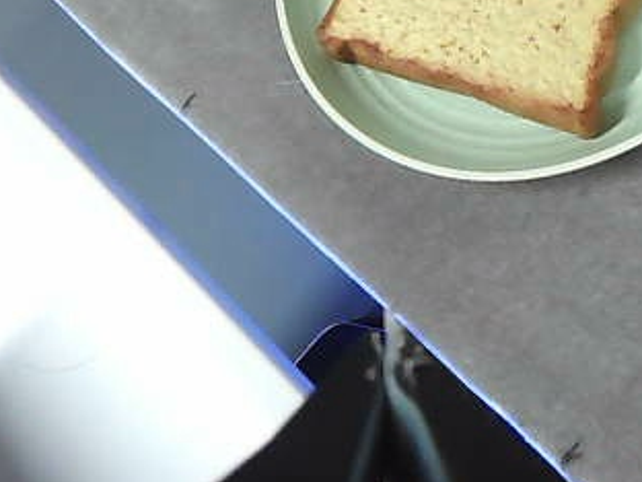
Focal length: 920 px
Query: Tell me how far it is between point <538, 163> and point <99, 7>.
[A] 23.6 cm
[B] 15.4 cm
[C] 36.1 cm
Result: A
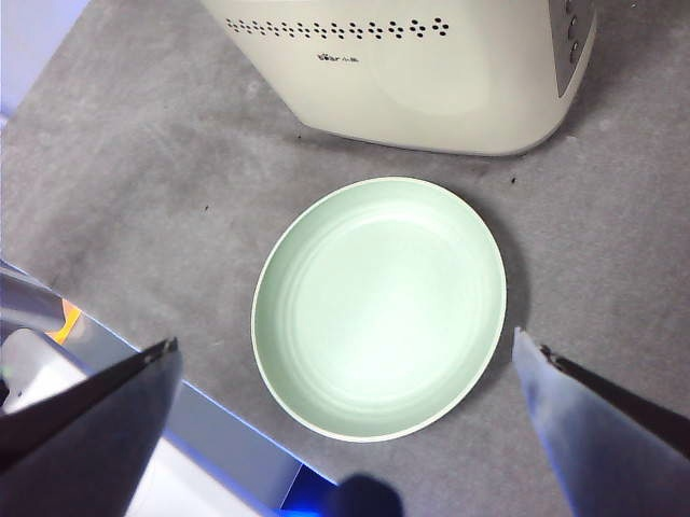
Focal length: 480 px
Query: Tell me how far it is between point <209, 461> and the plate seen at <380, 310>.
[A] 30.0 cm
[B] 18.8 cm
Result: B
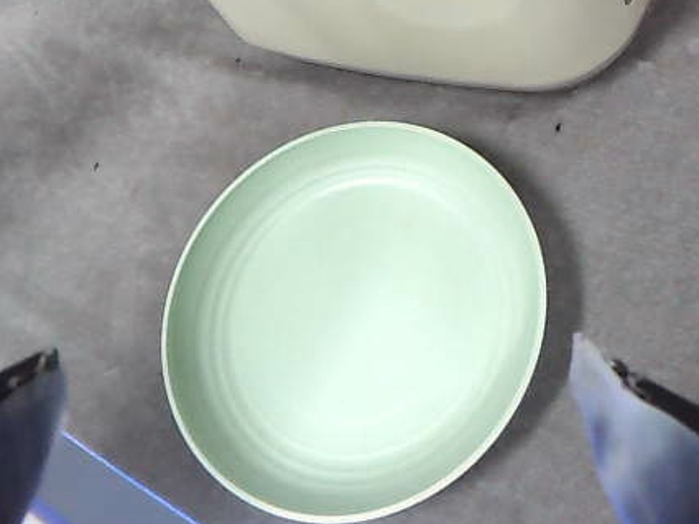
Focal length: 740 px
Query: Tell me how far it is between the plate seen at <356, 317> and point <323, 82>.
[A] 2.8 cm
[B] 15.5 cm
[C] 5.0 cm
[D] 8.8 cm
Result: B
